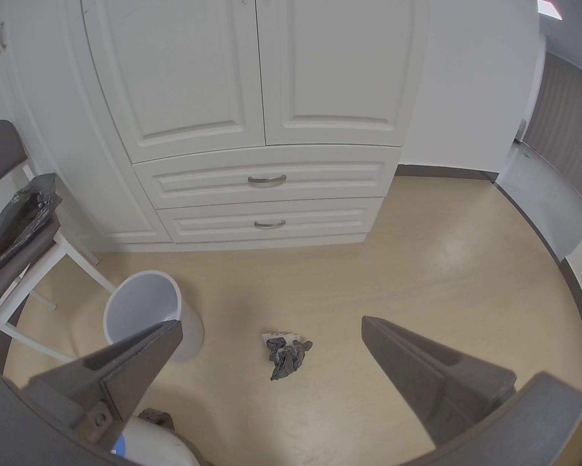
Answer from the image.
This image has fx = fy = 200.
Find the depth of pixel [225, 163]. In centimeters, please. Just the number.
49.2
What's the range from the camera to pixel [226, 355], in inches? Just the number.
20.8
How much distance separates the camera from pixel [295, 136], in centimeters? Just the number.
46.5
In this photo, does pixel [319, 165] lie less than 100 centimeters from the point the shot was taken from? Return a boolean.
True
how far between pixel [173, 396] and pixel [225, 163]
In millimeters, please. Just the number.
708
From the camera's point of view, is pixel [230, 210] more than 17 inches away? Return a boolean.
True
